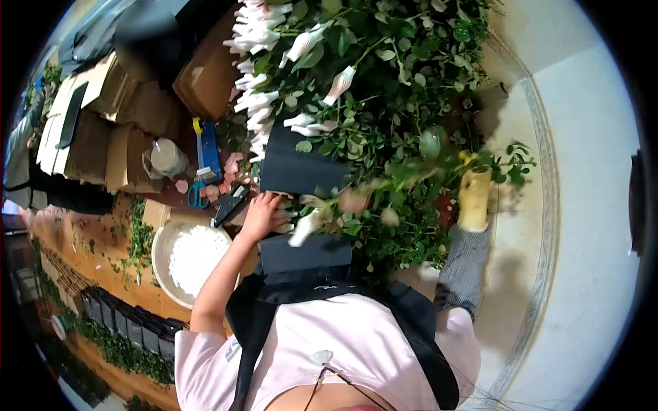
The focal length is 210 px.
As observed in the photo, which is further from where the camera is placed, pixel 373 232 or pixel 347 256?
pixel 373 232

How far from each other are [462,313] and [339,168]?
0.49 meters

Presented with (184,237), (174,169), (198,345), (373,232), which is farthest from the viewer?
(184,237)

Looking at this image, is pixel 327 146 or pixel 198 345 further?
pixel 327 146

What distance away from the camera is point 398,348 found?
0.631ft

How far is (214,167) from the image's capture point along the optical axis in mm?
579

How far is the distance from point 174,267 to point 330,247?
1.10 metres

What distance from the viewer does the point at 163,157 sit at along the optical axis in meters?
0.43

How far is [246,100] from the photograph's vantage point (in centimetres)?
48.5

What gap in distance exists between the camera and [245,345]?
0.18m

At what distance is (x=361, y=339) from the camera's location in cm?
20.9

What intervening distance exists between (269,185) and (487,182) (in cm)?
54.0

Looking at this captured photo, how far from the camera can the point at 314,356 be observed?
0.19 metres

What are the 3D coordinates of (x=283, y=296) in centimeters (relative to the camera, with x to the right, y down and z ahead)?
(-5.9, 13.2, 27.6)

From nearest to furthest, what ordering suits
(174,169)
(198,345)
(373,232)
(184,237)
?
(198,345) → (174,169) → (373,232) → (184,237)

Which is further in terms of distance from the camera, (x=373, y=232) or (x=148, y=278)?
(x=148, y=278)

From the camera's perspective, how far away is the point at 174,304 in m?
1.12

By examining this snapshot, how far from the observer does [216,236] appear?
1103mm

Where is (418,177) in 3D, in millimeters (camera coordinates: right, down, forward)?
(146, -41, 303)

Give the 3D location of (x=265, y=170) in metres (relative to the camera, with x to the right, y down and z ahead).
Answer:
(-0.167, -0.094, 0.567)

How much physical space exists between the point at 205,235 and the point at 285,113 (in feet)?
2.94

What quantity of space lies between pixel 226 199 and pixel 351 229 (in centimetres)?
38.2

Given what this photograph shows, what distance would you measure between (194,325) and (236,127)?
0.60m
